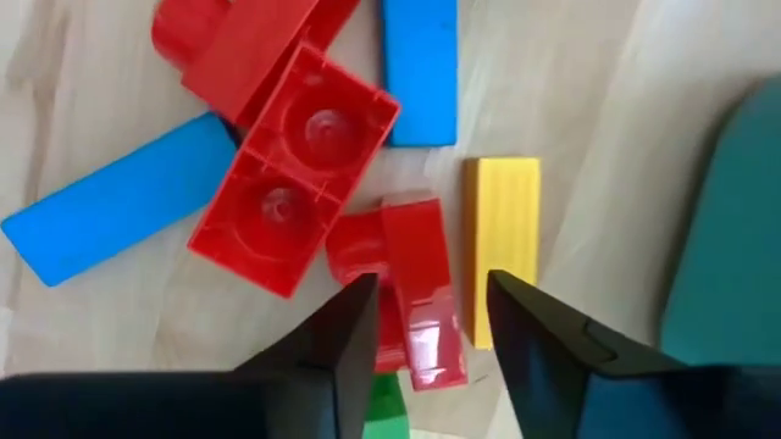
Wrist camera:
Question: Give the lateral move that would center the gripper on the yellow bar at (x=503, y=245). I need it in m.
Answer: 0.032 m to the right, more or less.

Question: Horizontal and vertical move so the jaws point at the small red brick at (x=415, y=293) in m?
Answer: Move the gripper 0.003 m to the left and 0.009 m down.

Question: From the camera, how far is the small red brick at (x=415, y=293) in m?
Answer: 0.125 m from the camera.

